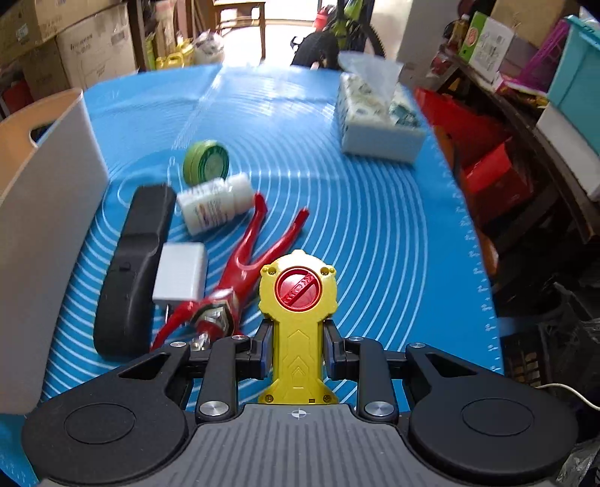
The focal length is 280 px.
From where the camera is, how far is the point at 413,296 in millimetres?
221

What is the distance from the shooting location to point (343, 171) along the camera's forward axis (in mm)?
287

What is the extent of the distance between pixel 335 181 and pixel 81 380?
0.301 metres

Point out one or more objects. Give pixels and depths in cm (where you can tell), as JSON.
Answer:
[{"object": "yellow toy key", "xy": [298, 300], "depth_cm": 12.6}, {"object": "white bottle", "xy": [214, 206], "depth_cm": 21.3}, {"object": "green tin", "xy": [206, 163], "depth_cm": 22.9}, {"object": "tissue pack", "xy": [379, 116], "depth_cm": 26.3}, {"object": "bin wall", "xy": [49, 225]}, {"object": "white adapter", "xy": [180, 274], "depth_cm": 19.0}]

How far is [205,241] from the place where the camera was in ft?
0.758

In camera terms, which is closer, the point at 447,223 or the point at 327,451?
the point at 327,451

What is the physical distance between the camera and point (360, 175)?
286 mm

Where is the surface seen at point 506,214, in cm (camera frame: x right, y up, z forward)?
(59.6, 14.4, 63.5)

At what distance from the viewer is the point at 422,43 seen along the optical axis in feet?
2.906

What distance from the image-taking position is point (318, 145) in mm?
307

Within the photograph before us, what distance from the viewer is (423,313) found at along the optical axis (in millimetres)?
213

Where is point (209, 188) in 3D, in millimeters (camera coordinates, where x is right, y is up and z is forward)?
(-72, 61, 214)

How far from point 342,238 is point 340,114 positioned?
0.579ft

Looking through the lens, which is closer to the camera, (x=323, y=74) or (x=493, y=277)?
(x=323, y=74)

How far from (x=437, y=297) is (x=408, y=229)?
0.073 meters

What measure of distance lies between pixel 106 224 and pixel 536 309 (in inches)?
34.57

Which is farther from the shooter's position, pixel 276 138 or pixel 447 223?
pixel 276 138

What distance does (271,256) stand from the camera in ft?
0.697
